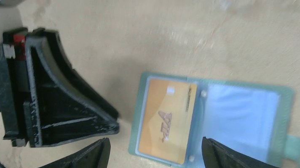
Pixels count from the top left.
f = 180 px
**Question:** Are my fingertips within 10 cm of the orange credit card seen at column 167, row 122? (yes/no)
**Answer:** Yes

